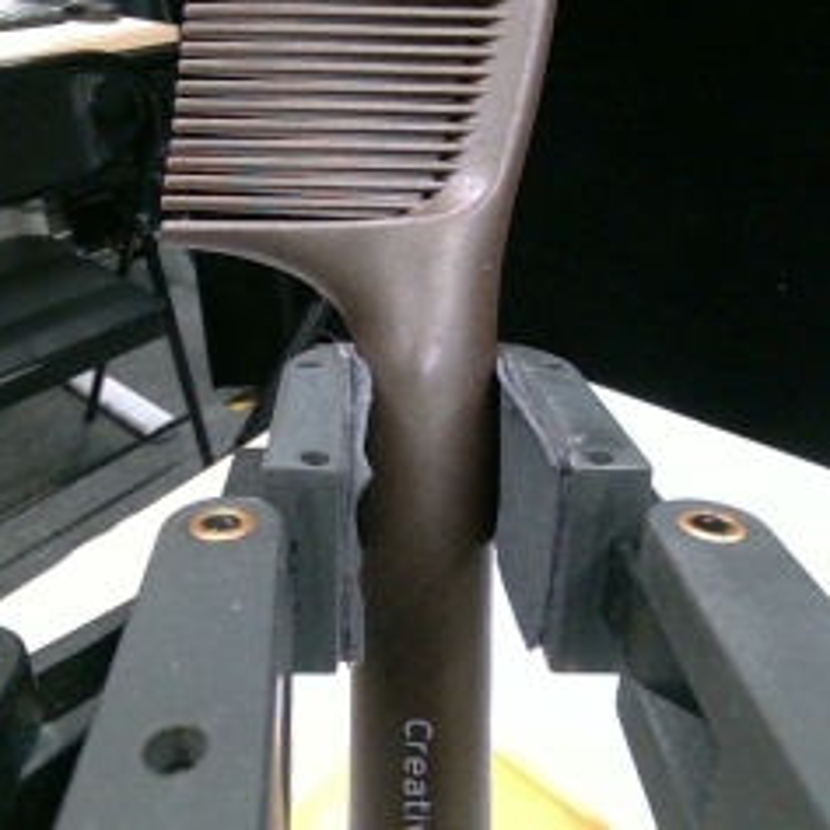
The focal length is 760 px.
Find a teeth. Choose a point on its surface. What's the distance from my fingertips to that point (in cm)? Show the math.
Where the fingertips would meet: at (439, 423), depth ≈ 11.2 cm
Teeth: at (330, 75), depth ≈ 10.0 cm
Forward = object depth - fingertip depth = 10.0 - 11.2 = -1.2 cm
Right of the fingertips ≈ -1.5 cm
Down from the fingertips ≈ -4.6 cm
Distance = √(forward² + right² + down²) = √((-1.2)² + (-1.5)² + (-4.6)²) = 5.0 cm
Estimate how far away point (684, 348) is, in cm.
104.5
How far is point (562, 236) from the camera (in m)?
1.09
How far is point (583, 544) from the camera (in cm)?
8.1
